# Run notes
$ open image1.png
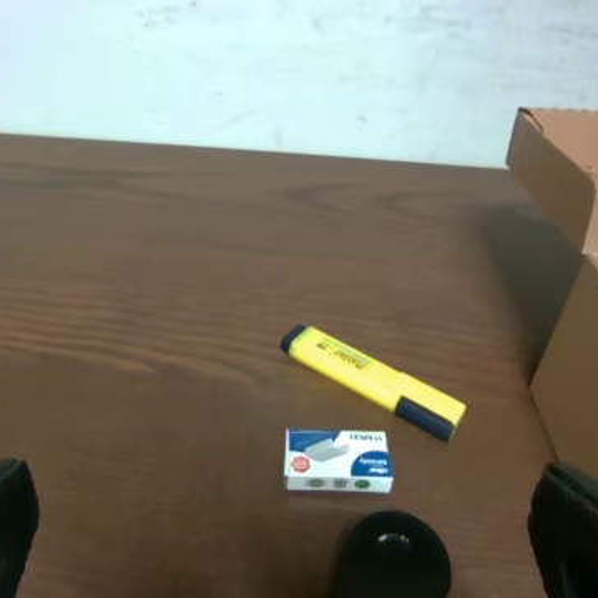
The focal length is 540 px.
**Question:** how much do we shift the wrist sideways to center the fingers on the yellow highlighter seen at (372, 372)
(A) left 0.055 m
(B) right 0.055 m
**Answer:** (B)

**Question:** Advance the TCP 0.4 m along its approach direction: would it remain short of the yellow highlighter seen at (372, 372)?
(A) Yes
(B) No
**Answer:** (B)

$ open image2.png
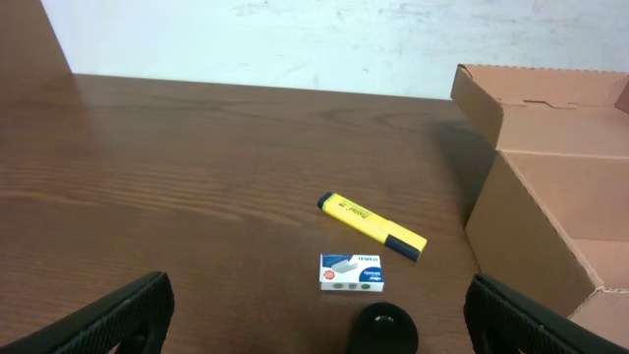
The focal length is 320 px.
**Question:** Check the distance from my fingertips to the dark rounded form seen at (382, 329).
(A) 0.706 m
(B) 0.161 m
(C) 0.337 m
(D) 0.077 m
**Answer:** (B)

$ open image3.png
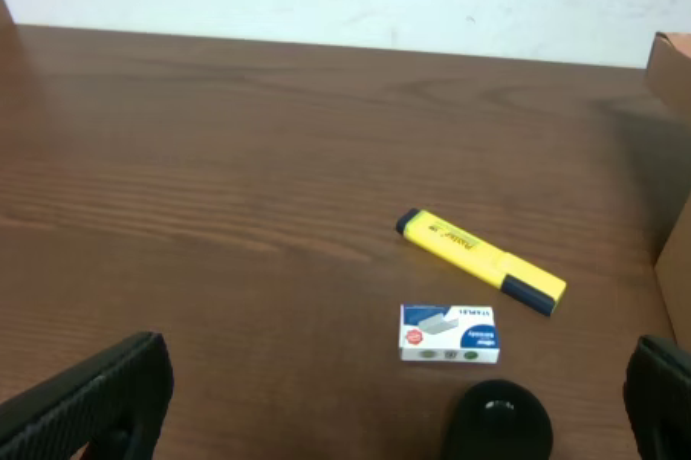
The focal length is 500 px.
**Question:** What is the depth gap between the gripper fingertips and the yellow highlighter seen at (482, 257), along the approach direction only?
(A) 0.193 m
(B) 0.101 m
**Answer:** (A)

